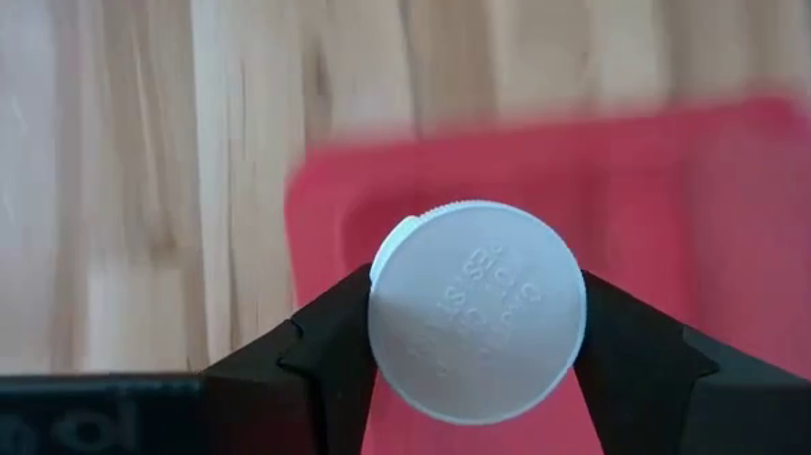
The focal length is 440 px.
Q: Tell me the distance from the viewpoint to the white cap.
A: about 3.5 in
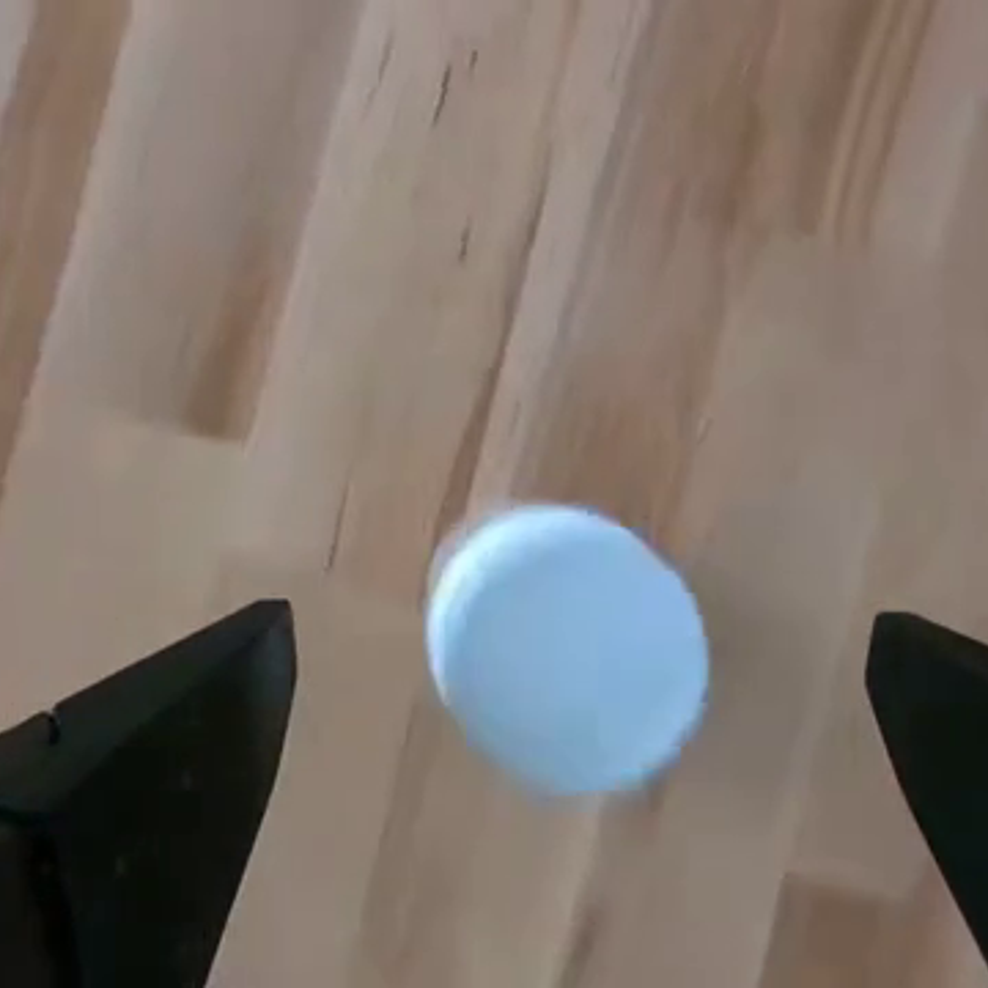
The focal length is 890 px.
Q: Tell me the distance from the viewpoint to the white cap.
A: about 4.6 in
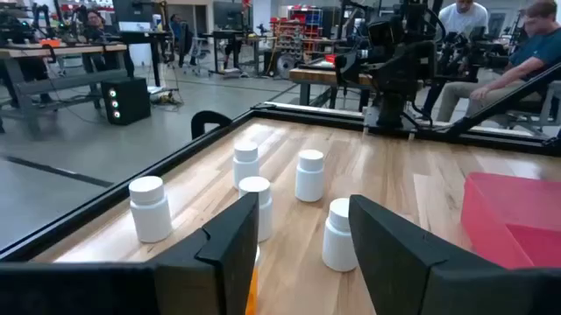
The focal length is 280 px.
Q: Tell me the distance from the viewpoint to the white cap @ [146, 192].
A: about 12.0 in
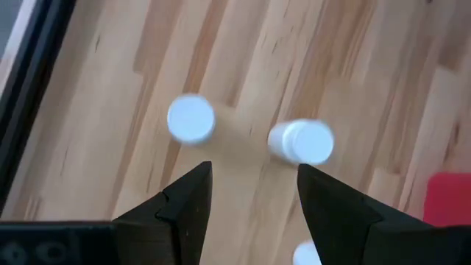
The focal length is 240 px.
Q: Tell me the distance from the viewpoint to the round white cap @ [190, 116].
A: about 7.1 in
